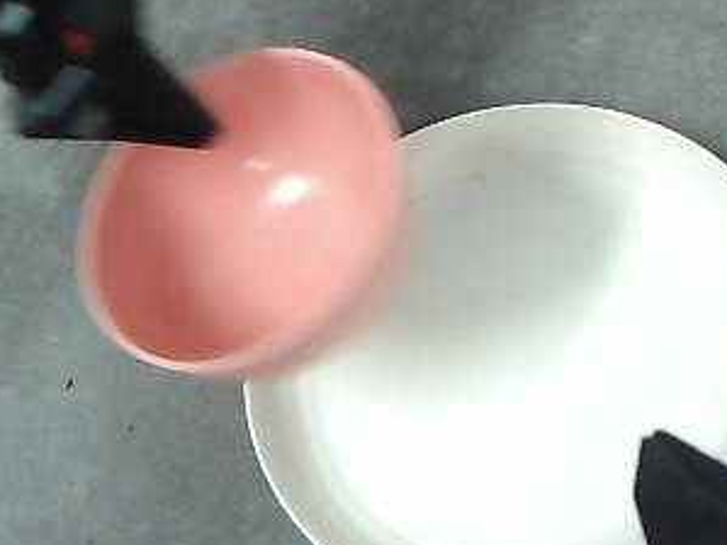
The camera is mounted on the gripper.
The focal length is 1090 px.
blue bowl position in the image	No blue bowl in this image.
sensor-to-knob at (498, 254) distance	Not found.
camera range to the bowl at (239, 249)	43.2 centimetres.
